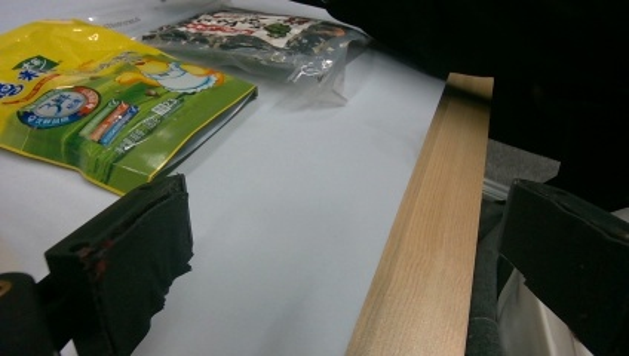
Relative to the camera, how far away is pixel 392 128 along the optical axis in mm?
257

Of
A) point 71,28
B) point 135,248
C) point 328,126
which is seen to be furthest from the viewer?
point 71,28

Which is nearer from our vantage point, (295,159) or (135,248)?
(135,248)

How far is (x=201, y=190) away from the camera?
181mm

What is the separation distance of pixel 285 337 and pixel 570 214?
10.5 cm

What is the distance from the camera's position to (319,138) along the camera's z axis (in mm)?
234

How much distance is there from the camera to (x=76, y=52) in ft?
0.85

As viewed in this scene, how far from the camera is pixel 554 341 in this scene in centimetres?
15.6

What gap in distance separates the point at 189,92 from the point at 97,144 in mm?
69

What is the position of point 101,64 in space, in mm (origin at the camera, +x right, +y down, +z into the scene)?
(-164, -88, 247)

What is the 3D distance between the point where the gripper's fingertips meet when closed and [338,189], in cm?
8.3

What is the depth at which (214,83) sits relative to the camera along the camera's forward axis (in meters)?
0.23

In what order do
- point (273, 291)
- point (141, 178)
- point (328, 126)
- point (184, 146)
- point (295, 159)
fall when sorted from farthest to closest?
point (328, 126) → point (295, 159) → point (184, 146) → point (141, 178) → point (273, 291)

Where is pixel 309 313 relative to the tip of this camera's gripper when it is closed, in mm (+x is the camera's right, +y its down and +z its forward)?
(-12, 51, 23)

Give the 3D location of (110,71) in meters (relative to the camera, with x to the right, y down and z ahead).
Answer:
(-0.145, -0.075, 0.227)

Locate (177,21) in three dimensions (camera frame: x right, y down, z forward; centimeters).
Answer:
(-16.2, -18.7, 38.2)

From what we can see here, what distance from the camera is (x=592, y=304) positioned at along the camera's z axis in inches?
2.50

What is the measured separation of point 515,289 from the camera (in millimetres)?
184

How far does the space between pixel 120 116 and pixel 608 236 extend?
0.22 metres

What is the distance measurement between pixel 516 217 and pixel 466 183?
17.9 cm

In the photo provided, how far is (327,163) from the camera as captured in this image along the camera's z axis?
212 millimetres

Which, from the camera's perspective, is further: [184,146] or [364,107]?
[364,107]

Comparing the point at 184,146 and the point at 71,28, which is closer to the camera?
the point at 184,146

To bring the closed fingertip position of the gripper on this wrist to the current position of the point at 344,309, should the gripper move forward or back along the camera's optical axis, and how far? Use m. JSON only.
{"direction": "forward", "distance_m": 0.027}

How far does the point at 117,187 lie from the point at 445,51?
305mm

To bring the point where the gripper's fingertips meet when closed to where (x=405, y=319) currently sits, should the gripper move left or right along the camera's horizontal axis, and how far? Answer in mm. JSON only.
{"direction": "right", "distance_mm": 35}

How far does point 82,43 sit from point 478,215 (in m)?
0.34
